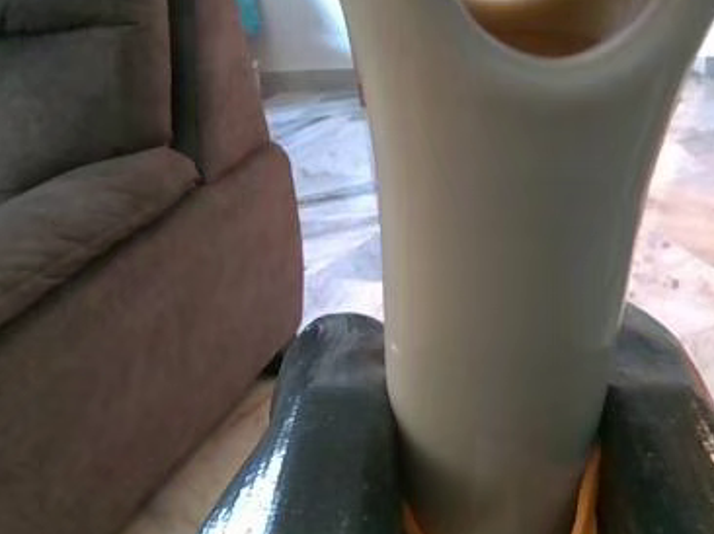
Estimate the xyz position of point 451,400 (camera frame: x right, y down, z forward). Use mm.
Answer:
(8, 11, 66)

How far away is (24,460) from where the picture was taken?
0.97m

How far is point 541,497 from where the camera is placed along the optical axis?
0.231 feet

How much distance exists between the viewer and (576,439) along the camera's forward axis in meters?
0.07

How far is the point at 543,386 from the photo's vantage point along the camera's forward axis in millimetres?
65

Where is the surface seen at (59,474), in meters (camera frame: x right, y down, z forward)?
(-0.370, 0.261, 1.017)

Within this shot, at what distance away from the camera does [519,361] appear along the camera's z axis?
6.4 centimetres

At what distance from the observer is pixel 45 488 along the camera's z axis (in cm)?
100.1

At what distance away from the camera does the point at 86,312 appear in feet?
3.36

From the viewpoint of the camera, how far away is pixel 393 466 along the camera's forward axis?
0.218ft

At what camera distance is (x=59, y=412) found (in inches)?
39.46
